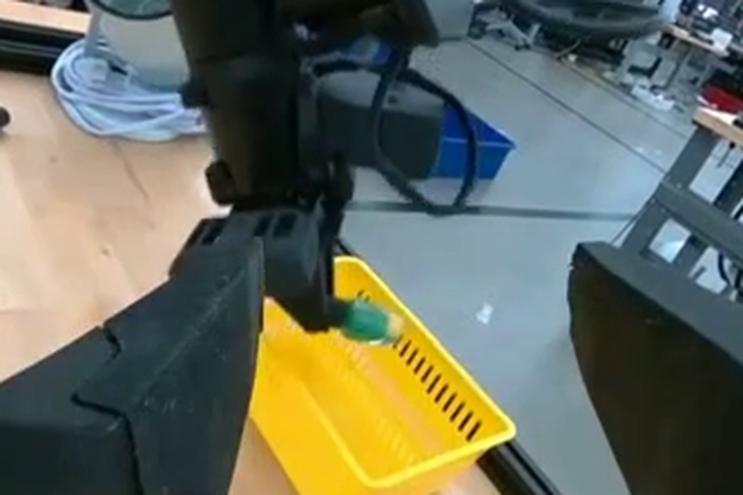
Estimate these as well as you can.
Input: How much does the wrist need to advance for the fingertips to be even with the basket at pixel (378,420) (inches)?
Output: 9.7
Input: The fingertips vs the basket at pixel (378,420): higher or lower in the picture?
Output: higher
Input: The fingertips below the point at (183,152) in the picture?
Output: yes
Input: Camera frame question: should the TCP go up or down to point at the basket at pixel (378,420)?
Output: down
